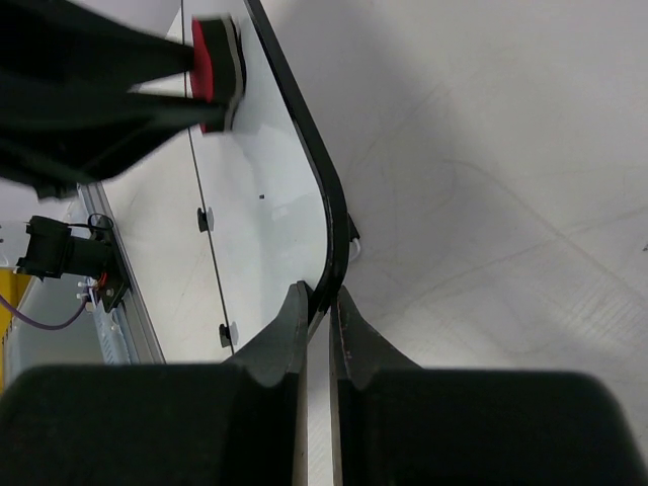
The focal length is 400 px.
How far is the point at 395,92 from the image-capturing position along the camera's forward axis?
13.66 inches

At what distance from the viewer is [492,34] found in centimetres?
29.7

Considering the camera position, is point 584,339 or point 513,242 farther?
point 513,242

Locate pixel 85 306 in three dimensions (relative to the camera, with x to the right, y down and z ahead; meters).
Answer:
(-0.423, 0.102, 0.692)

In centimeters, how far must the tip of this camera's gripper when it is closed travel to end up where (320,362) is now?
20.8

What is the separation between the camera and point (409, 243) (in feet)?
1.02

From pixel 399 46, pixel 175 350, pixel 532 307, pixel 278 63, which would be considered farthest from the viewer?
pixel 175 350

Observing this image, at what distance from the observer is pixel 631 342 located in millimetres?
212

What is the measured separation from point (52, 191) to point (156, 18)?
74.2cm

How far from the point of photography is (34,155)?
0.16 metres

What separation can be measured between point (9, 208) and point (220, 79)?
91.1 centimetres

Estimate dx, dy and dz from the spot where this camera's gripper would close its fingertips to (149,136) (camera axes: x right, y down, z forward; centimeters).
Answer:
(-8.8, -7.5, 5.0)

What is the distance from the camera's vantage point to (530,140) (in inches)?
10.44

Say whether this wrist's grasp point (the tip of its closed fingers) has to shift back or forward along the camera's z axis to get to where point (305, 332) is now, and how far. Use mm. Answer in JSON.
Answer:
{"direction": "back", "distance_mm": 52}

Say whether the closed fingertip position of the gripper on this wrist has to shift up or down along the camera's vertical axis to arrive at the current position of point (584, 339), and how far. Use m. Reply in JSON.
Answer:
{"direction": "down", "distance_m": 0.035}

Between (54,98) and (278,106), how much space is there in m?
0.09

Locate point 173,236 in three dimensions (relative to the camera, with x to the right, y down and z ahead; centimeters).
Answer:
(-21.5, -1.7, 55.9)

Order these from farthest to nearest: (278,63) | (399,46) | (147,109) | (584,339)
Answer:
1. (399,46)
2. (584,339)
3. (147,109)
4. (278,63)

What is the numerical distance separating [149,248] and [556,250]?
1.792ft

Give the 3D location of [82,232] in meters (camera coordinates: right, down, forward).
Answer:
(-0.476, -0.032, 0.769)

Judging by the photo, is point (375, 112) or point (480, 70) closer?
point (480, 70)

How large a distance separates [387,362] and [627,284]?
210 mm

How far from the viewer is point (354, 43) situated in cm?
39.4

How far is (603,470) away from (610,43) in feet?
1.00

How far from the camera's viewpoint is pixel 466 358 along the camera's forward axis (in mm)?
266

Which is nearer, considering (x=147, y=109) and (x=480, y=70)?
(x=147, y=109)

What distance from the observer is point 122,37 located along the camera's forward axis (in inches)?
6.95
